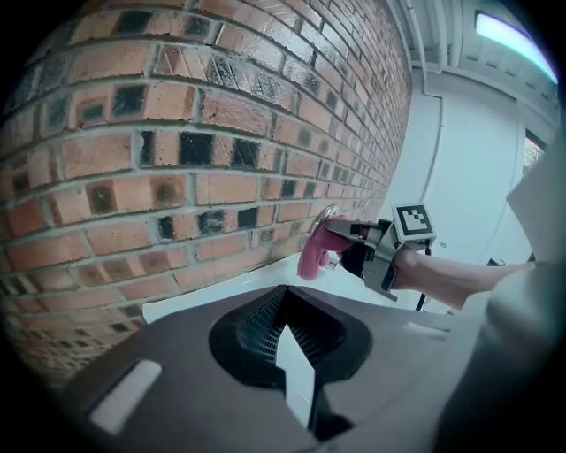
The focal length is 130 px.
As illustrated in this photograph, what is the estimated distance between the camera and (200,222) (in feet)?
0.657

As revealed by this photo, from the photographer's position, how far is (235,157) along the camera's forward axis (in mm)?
190

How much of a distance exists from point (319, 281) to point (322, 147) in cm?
40.1

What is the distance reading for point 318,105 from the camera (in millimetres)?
231

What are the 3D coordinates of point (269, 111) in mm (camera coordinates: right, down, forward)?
(-26, -187, 182)

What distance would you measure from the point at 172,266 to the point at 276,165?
274 millimetres

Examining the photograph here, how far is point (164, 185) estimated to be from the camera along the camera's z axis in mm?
140

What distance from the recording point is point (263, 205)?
27.3 cm

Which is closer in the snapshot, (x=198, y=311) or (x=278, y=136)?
(x=198, y=311)

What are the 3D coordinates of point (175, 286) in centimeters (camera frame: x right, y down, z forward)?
(-22.2, 12.5, 21.2)

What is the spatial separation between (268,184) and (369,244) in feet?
0.697

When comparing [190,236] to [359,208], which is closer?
[190,236]

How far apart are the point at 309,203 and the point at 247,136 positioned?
0.816 ft

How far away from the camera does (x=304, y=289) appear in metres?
0.099

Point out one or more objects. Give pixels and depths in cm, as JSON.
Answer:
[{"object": "cloth", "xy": [312, 257], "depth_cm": 26.9}]

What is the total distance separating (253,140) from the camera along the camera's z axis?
7.60 inches

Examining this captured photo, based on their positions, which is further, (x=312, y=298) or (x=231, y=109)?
(x=231, y=109)

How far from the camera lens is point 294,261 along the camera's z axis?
436 millimetres
